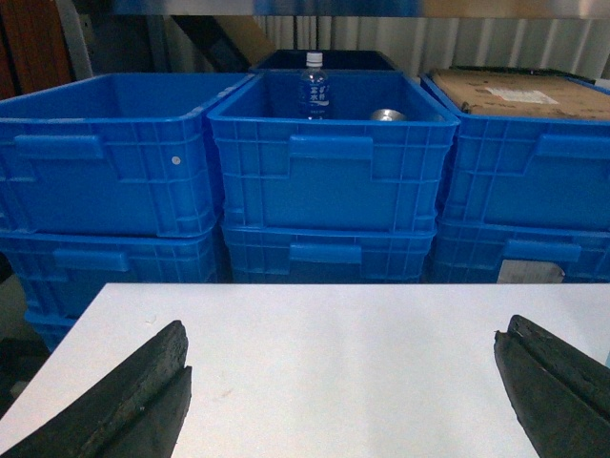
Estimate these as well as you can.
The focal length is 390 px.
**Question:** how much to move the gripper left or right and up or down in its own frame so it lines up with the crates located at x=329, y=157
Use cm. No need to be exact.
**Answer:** Move the gripper 1 centimetre right and 8 centimetres down.

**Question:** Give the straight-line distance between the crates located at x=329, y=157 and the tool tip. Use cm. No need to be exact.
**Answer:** 39 centimetres away.

